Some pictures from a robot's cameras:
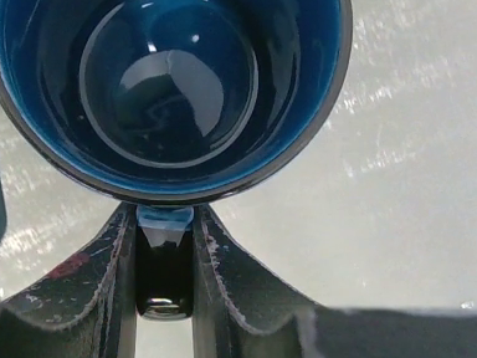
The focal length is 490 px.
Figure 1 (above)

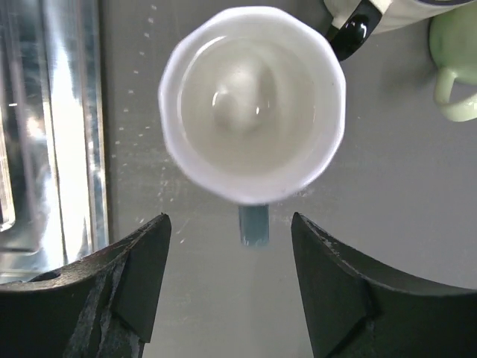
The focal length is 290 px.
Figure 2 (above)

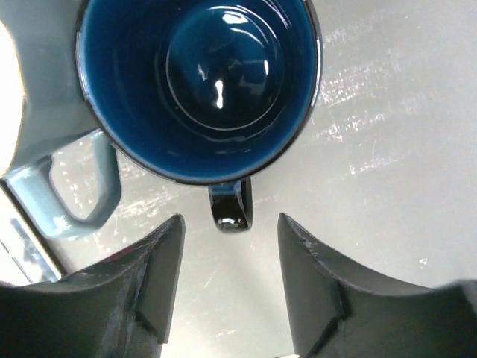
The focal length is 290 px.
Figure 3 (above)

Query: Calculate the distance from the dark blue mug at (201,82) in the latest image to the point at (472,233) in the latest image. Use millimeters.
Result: around 213mm
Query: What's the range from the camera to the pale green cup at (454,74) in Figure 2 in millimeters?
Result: around 214mm
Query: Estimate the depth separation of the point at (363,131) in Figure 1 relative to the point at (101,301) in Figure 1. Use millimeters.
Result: around 145mm
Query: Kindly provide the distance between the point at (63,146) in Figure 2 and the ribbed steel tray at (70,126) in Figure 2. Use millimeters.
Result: around 18mm
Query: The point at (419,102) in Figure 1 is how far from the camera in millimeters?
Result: around 218mm
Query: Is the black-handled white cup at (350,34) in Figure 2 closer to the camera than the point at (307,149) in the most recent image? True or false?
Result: true
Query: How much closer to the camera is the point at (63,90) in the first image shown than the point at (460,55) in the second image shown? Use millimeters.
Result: 58mm
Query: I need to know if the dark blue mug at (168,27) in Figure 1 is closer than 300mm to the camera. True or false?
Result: true
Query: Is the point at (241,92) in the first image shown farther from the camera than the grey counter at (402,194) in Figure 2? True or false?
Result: false
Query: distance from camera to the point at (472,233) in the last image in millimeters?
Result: around 204mm
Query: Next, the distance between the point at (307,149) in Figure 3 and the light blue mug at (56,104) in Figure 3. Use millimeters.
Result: around 145mm
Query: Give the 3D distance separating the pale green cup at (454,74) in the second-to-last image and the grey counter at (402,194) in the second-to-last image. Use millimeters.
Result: around 104mm
